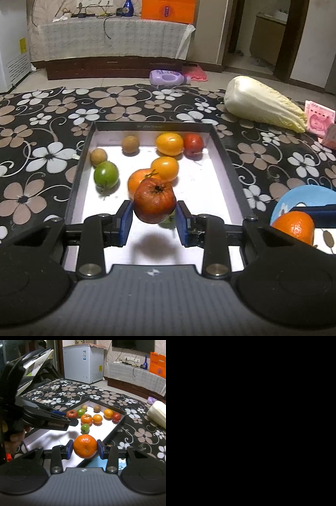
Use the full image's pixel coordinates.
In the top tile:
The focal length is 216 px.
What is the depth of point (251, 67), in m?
2.56
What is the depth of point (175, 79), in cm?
158.5
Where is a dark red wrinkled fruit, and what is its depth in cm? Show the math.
Position in the image: (154, 199)
Edge pixels: (142, 221), (165, 180)
Size in the image = √((165 - 142)² + (221 - 180)²) = 47 px
Actual size ≈ 3.5 cm
Distance = focal length × actual size / size in the image = 216 × 3.5 / 47 = 16.1 cm
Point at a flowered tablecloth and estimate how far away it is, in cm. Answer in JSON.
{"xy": [11, 153], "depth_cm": 28.5}
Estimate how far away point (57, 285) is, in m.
0.05
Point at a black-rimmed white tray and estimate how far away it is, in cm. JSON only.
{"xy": [226, 171], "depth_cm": 25.3}
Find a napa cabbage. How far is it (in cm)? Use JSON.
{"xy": [262, 104], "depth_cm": 37.5}
